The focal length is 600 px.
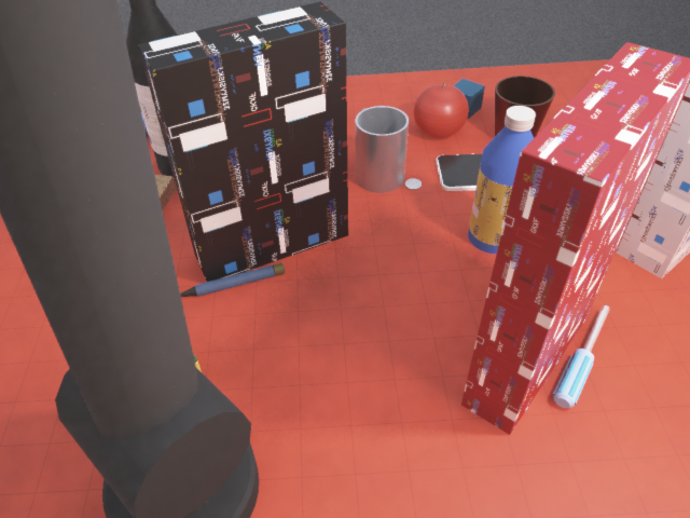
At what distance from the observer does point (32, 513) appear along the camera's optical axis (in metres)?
0.539

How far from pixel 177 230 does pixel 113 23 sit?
56.9 cm

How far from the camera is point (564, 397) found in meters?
0.598

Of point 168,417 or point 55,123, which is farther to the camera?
point 168,417

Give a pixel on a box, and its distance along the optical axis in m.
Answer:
(568, 225), 0.403 m

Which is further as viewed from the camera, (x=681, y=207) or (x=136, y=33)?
(x=136, y=33)

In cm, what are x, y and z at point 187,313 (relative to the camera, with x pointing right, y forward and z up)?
(-18.6, 70.1, -6.4)

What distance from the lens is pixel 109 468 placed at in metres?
0.412

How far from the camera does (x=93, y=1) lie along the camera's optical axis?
0.235m

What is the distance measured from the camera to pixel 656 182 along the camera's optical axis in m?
0.674

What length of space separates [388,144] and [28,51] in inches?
23.55

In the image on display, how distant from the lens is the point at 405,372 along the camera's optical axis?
2.105 feet

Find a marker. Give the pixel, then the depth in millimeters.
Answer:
(235,281), 720 millimeters

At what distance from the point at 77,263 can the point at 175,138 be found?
0.312 meters

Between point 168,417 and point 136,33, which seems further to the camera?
point 136,33

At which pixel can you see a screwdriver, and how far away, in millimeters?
(578, 367), 620 millimeters

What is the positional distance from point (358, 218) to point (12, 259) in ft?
1.502

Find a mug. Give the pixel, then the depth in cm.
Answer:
[381, 149], 79.7 cm

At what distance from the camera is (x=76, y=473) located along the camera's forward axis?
1.854 ft

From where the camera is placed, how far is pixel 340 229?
0.774 metres

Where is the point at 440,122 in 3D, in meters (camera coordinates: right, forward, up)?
(0.140, 0.892, 0.200)
